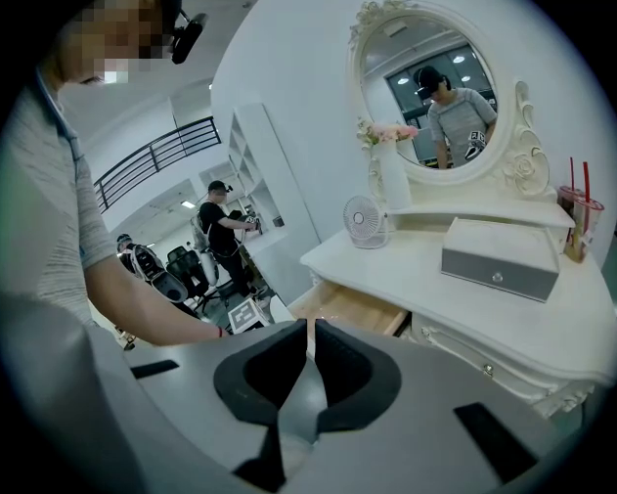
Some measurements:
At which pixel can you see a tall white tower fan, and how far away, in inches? This photo doesn't show any tall white tower fan.
Which one is more distant from the lens: pixel (x=199, y=131) or the small fan? Pixel (x=199, y=131).
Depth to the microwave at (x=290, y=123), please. I'd need a view that shows the microwave, and this one doesn't.
Tell me how far into the scene the drawer at (x=352, y=307) sits, measured from the camera. Around 18.7 inches.
What is the depth value of pixel (x=279, y=139)? Around 41.7 inches.
